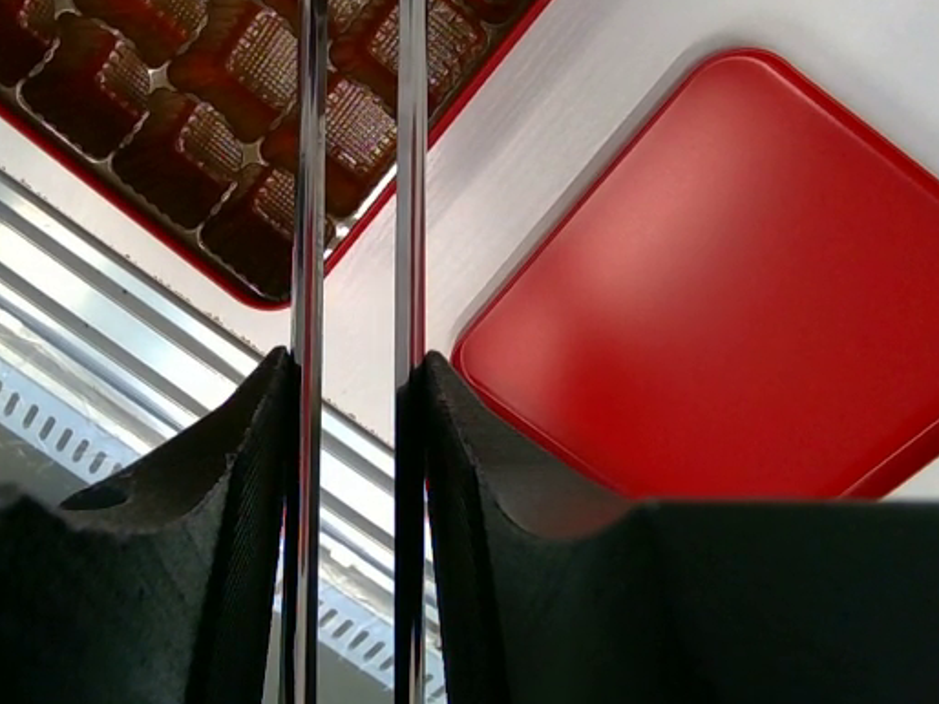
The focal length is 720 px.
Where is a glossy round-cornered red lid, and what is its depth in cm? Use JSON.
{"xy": [726, 330], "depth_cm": 29.9}
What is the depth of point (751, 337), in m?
0.299
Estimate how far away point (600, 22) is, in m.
0.269
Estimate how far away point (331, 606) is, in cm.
39.4
